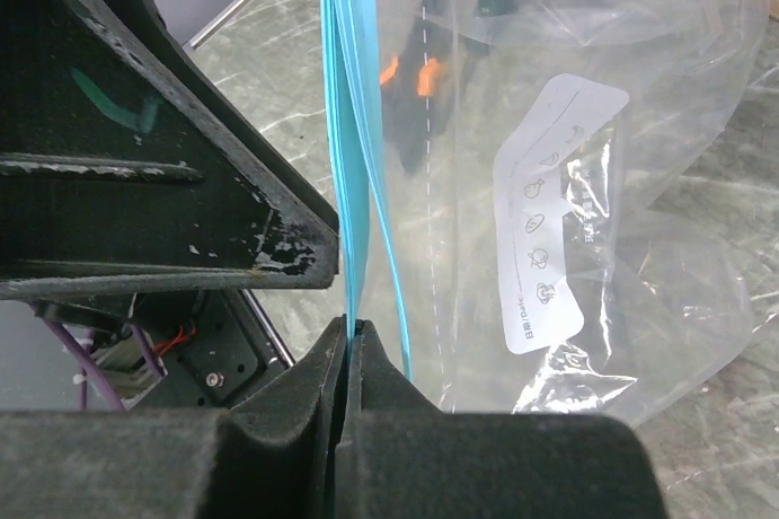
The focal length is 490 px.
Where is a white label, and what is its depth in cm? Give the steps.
Location: (575, 106)
Edges: (516, 353), (572, 75)
Apparent span = √((572 - 516)² + (353 - 75)²) = 284 px
Actual span ≈ 20.2 cm
Distance from the camera = focal length × actual span / apparent span = 490 × 20.2 / 284 = 34.9 cm
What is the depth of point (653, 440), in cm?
27.6
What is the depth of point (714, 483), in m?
0.261
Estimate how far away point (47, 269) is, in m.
0.099
